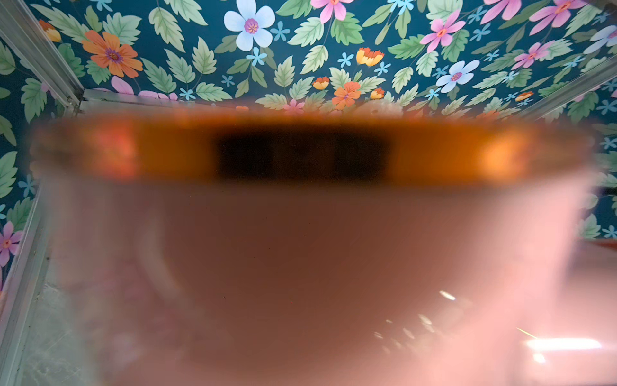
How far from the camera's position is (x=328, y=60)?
1.509 ft

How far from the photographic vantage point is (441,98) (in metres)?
0.59

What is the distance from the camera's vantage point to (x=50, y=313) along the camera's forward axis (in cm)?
31.3

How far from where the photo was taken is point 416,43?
17.62 inches

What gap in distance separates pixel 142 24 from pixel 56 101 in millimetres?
239

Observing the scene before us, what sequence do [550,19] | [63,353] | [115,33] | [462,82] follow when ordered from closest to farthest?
[63,353]
[115,33]
[550,19]
[462,82]

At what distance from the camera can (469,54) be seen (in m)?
0.48

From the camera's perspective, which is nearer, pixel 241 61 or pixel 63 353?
pixel 63 353

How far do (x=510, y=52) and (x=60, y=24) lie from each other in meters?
0.89

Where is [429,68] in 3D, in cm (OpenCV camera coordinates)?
(30.9, -27.5, 50.6)

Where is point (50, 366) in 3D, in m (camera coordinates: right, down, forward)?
(-0.340, 0.222, 0.295)

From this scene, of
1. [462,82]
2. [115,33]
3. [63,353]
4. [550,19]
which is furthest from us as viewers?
[462,82]

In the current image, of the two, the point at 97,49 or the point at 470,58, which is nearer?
the point at 97,49

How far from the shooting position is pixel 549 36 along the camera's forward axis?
18.21 inches

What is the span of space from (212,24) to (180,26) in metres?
0.05

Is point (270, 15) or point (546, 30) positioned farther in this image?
point (546, 30)

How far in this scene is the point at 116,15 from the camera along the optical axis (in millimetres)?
351

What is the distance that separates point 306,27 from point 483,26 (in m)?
0.36

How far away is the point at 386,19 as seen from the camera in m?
0.40

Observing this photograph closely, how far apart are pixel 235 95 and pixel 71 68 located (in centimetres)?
30.4

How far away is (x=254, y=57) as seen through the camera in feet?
1.43

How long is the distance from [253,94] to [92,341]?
503 mm

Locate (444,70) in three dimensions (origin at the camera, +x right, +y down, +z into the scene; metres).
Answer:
(0.351, -0.276, 0.513)
